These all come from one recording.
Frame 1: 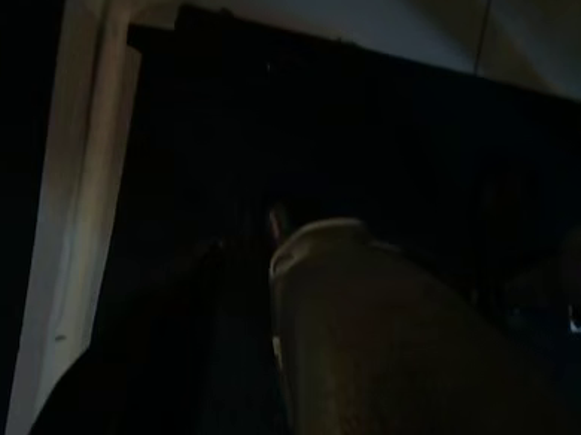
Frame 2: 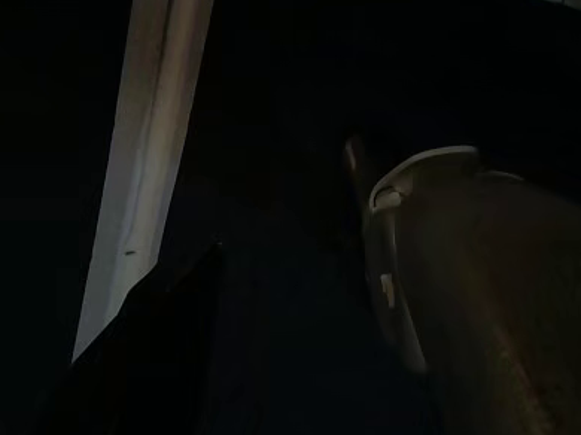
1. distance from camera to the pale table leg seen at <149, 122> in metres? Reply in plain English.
That's 0.542m.
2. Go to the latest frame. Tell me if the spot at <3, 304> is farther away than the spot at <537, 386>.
Yes
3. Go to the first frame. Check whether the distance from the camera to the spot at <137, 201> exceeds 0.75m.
No
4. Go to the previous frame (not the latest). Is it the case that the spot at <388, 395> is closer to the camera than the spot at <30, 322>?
Yes
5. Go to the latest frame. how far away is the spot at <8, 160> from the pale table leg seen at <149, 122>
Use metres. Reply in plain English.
I get 0.122m.
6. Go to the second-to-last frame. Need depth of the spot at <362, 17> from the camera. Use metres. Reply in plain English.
Somewhere near 0.570m.
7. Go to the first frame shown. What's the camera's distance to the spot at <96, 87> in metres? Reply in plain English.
Looks like 0.550m.
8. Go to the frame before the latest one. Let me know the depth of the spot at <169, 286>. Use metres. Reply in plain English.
Estimated at 0.093m.
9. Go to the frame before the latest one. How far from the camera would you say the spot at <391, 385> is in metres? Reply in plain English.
Close to 0.117m.
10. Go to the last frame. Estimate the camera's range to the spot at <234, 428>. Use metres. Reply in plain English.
About 0.584m from the camera.
